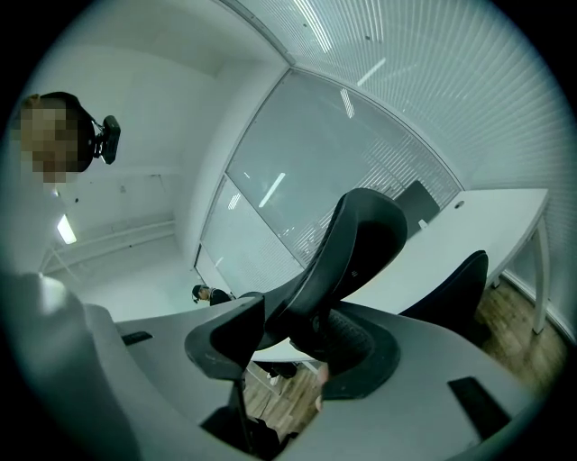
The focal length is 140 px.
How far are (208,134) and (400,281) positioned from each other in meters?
2.400

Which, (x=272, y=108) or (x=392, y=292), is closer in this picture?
(x=392, y=292)

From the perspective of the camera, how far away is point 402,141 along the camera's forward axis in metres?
0.592

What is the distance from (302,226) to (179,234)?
2735mm

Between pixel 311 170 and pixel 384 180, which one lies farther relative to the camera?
pixel 311 170

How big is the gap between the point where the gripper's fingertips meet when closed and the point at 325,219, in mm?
892

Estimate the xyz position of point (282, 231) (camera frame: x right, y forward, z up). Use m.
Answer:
(-0.058, 1.156, -0.022)

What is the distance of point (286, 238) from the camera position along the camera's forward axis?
1.151 m

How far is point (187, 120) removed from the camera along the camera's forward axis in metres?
1.436

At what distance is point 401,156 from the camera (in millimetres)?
620

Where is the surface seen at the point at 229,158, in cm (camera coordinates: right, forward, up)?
(-64.2, 129.3, 76.5)

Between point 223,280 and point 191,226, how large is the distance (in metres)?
1.054

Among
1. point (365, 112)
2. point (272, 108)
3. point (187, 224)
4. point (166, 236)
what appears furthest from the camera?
point (166, 236)

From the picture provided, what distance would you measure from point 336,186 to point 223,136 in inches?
54.51

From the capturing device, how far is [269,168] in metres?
1.098

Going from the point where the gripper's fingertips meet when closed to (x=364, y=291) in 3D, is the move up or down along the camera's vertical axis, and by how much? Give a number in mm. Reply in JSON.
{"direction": "down", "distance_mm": 340}

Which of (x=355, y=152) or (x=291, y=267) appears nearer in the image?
(x=355, y=152)

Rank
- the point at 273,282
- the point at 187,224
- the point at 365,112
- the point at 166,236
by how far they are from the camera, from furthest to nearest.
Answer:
the point at 166,236
the point at 187,224
the point at 273,282
the point at 365,112

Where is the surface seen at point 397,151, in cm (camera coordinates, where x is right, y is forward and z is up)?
(64.8, 62.7, 46.8)

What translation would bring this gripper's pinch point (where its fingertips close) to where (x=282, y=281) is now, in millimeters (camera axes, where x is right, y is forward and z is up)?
(-59, 1169, -455)

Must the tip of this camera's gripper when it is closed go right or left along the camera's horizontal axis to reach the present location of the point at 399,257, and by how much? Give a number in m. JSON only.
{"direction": "right", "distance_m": 0.622}

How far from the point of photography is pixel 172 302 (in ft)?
6.285

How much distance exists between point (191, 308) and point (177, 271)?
2.730 ft

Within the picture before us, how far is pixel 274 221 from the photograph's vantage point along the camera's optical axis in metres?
1.175

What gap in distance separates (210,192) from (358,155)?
1654mm

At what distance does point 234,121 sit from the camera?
116.3cm

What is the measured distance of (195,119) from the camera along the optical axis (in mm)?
1438
